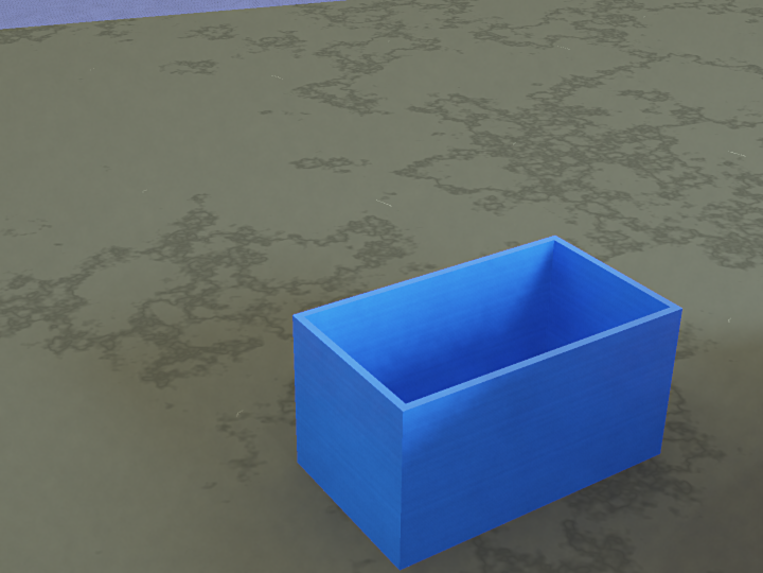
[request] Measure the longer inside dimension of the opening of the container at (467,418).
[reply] 120mm
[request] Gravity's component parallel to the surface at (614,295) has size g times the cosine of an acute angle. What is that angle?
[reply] 0 degrees
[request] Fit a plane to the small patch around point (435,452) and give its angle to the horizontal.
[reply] 90 degrees
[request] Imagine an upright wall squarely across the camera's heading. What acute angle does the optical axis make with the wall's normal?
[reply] 29 degrees
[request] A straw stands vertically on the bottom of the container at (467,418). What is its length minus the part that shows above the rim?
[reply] 64mm
